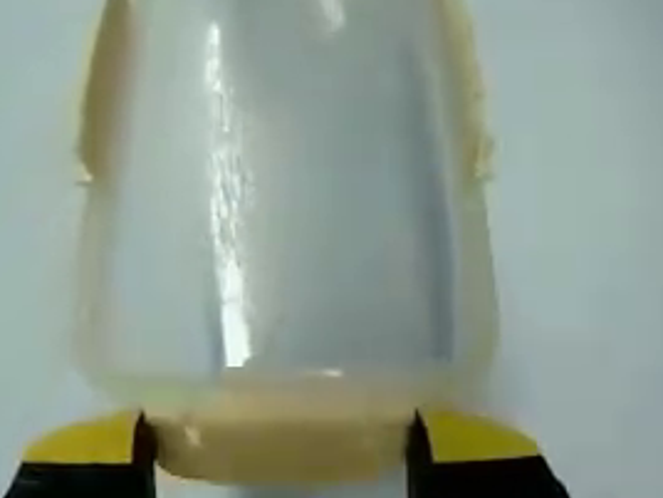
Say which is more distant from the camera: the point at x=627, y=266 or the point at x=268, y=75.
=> point at x=627, y=266
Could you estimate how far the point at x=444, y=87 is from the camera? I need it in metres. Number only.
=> 0.206
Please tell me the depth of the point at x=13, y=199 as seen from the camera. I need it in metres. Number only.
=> 0.274
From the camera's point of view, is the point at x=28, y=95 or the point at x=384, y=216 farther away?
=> point at x=28, y=95
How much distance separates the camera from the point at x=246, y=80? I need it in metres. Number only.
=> 0.200
